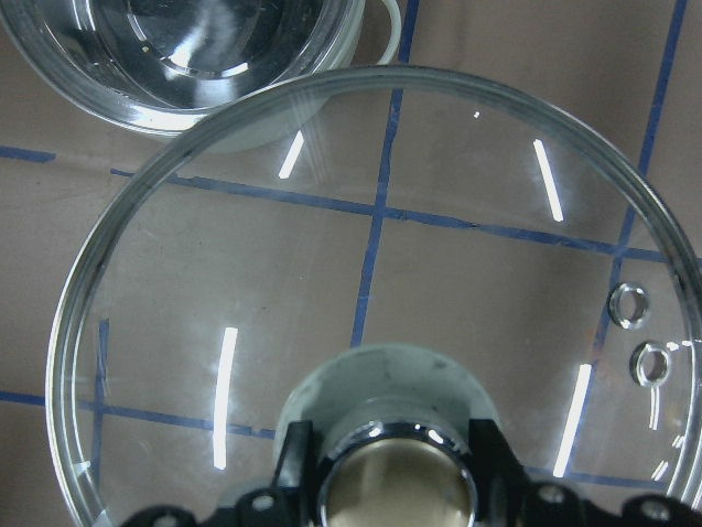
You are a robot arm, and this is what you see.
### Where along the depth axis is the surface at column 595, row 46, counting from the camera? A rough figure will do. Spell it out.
Forty-five centimetres

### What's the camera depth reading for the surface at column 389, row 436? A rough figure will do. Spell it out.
Thirteen centimetres

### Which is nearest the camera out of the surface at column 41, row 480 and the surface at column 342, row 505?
The surface at column 342, row 505

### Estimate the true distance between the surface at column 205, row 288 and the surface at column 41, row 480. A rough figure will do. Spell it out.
Twenty-eight centimetres

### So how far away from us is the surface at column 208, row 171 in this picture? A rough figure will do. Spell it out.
Forty-five centimetres

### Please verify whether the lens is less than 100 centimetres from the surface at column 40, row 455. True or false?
True

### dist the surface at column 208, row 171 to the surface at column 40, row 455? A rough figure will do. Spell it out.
Thirty-four centimetres

